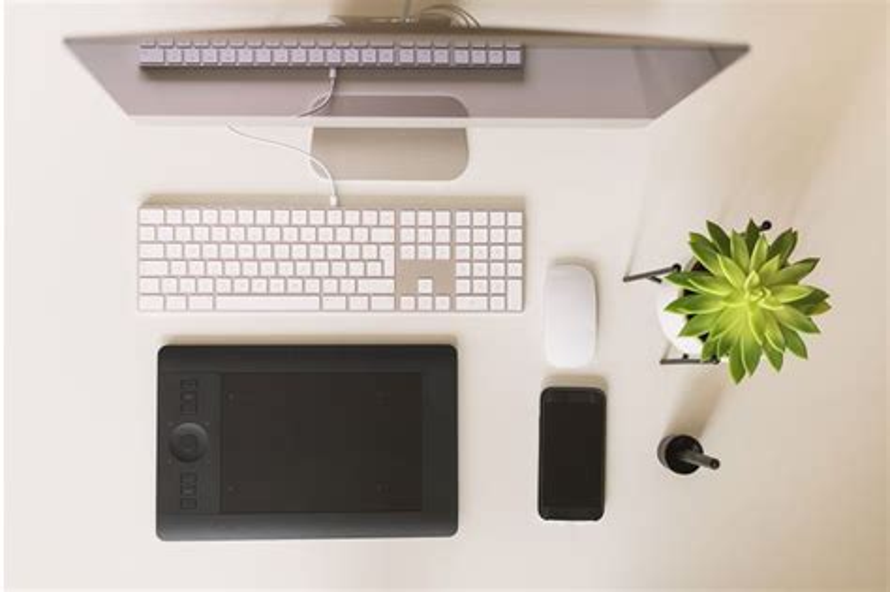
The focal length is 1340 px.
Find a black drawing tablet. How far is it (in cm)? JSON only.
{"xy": [305, 440], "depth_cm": 141.0}
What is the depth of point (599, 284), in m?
1.427
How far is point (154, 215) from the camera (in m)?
1.394
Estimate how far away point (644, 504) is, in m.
1.431
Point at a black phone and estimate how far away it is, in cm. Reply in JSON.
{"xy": [571, 453], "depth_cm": 141.8}
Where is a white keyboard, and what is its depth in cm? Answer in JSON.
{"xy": [329, 258], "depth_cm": 140.7}
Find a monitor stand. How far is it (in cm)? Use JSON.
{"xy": [393, 141], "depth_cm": 141.5}
